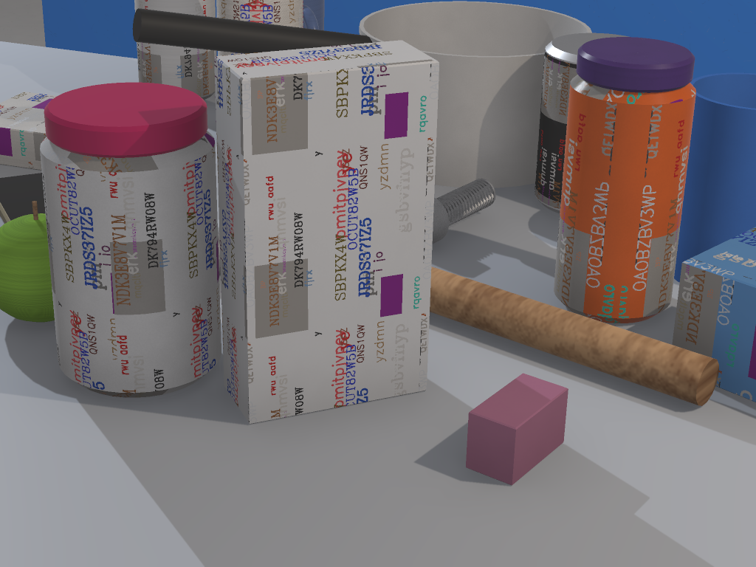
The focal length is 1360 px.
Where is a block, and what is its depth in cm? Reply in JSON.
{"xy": [516, 428], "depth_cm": 59.9}
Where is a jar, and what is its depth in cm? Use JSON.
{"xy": [624, 178], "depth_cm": 72.5}
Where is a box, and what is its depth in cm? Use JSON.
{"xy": [325, 224], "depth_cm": 62.9}
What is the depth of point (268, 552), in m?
0.562
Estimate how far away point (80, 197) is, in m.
0.631
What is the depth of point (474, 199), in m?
0.887
